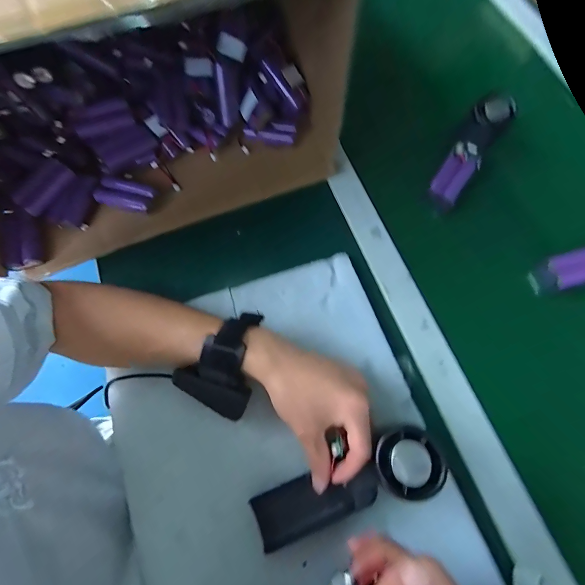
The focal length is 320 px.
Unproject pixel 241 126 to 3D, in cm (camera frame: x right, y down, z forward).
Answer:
(-6.7, -21.8, 42.3)

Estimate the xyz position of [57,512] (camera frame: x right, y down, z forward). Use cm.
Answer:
(-16.6, 15.5, 22.8)

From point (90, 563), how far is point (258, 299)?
246 millimetres

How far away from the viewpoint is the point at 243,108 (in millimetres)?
405

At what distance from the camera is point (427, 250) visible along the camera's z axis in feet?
3.091

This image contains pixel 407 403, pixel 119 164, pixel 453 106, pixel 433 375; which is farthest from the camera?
pixel 453 106

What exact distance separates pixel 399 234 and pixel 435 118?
30.4 cm

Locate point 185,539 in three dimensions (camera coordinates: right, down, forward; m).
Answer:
(-0.092, 0.213, 0.279)

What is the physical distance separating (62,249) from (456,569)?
1.714 ft

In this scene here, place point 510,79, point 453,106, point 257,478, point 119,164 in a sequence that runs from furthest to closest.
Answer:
point 453,106 → point 510,79 → point 119,164 → point 257,478

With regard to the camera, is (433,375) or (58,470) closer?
(58,470)

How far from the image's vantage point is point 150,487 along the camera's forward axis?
29.8 cm

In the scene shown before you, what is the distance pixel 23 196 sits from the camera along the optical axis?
357 millimetres

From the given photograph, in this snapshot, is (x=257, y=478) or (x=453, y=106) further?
(x=453, y=106)

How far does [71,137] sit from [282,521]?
0.459 metres

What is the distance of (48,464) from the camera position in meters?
0.246

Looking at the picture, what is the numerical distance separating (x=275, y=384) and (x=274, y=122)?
0.336m

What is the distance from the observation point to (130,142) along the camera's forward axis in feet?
1.277

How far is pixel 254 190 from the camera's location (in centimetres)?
40.3

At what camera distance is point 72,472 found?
260 mm

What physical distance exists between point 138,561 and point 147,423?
107 millimetres

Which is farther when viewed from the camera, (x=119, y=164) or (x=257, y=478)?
(x=119, y=164)

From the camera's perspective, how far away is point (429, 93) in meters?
0.783
